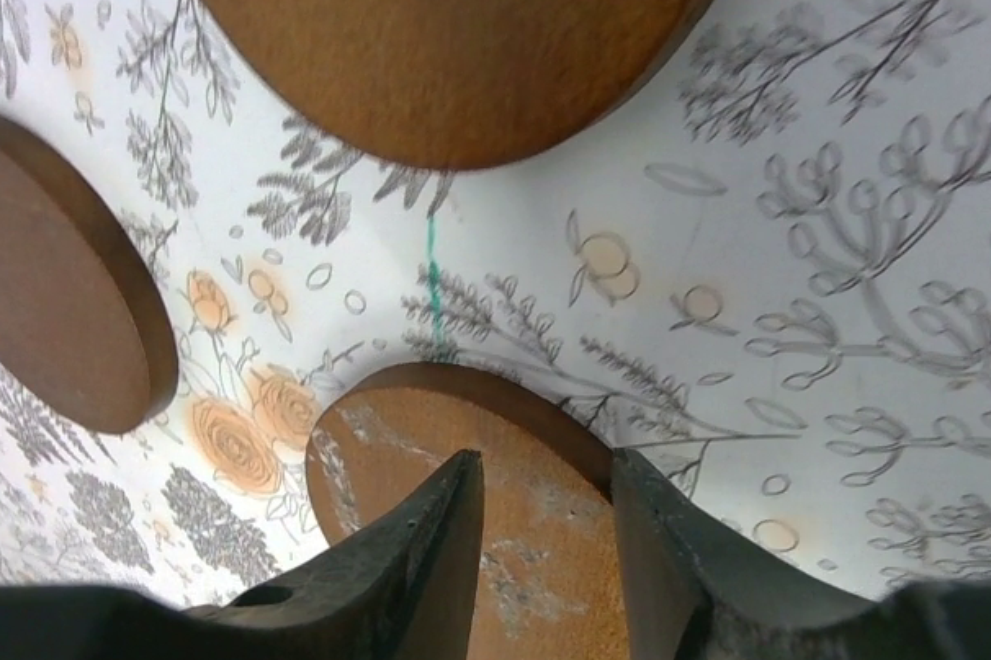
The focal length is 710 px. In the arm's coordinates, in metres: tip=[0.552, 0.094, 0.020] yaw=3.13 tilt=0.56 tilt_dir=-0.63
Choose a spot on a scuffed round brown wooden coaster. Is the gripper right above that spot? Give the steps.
Scuffed round brown wooden coaster: pixel (455, 72)
Spot straight below the gripper: (559, 451)
Gap right in the picture ≈ -0.017 m
Gap up in the picture ≈ 0.076 m
Picture right, in the arm's axes = (cos(yaw), sin(yaw)) = (cos(3.13), sin(3.13)) = (-1.000, 0.012)
Picture up, in the arm's axes = (-sin(yaw), cos(yaw)) = (-0.012, -1.000)
Move = gap right × picture right + gap up × picture up = -0.017 × (-1.000, 0.012) + 0.076 × (-0.012, -1.000) = (0.016, -0.076) m
Target = tip + move = (0.552, 0.094) + (0.016, -0.076) = (0.568, 0.018) m
Distance to move = √(0.016² + (-0.076)²) = 0.078 m
Lined up (within 0.02 m)? 0.078 ≥ 0.02, so no
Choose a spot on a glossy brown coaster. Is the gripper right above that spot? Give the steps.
Glossy brown coaster: pixel (36, 263)
Spot straight below the gripper: (559, 451)
Gap right in the picture ≈ -0.173 m
Gap up in the picture ≈ 0.013 m
Picture right, in the arm's axes = (cos(yaw), sin(yaw)) = (cos(3.13), sin(3.13)) = (-1.000, 0.012)
Picture up, in the arm's axes = (-sin(yaw), cos(yaw)) = (-0.012, -1.000)
Move = gap right × picture right + gap up × picture up = -0.173 × (-1.000, 0.012) + 0.013 × (-0.012, -1.000) = (0.173, -0.015) m
Target = tip + move = (0.552, 0.094) + (0.173, -0.015) = (0.725, 0.079) m
Distance to move = √(0.173² + (-0.015)²) = 0.174 m
Lined up (within 0.02 m)? 0.174 ≥ 0.02, so no
